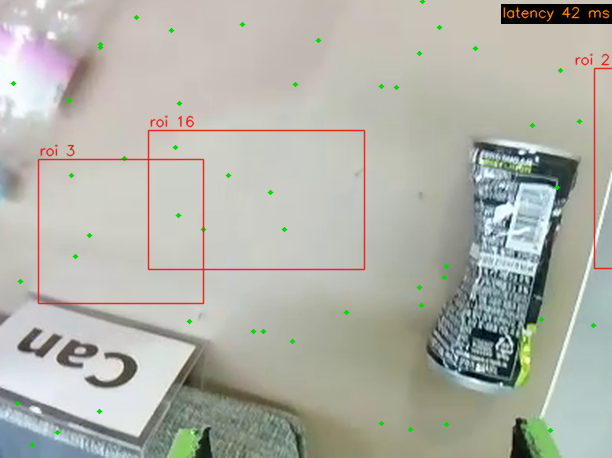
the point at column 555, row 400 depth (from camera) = 112.2 cm.
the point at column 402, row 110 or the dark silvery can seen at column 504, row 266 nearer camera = The dark silvery can seen at column 504, row 266.
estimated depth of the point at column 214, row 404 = 28.1 cm.
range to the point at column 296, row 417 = 29.1 cm.
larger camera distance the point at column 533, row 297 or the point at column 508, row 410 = The point at column 508, row 410.
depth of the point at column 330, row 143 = 28.0 cm.
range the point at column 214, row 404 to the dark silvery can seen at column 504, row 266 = 16.3 cm.
